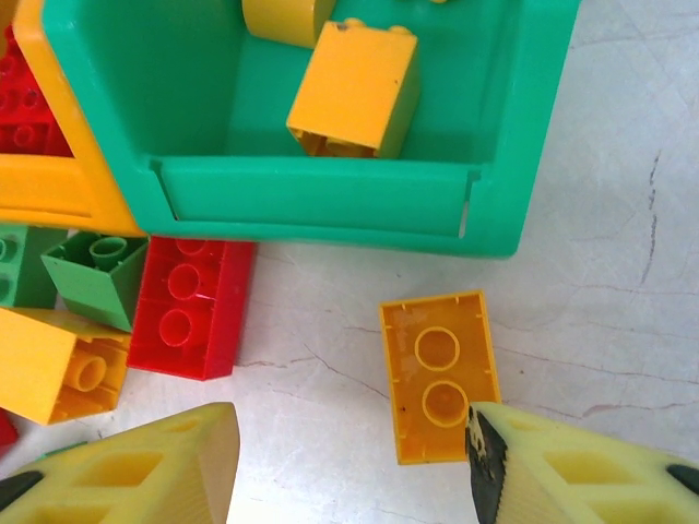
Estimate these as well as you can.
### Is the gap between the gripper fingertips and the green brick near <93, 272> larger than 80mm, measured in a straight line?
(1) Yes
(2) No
1

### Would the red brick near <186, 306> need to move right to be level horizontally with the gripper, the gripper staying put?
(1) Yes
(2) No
1

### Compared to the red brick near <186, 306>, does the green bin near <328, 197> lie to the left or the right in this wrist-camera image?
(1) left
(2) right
2

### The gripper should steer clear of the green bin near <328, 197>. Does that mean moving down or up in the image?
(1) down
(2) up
1

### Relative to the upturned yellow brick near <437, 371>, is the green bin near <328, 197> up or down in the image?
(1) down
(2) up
2

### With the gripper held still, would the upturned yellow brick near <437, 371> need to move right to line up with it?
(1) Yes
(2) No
2

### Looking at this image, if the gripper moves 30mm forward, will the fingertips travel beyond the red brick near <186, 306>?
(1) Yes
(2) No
2

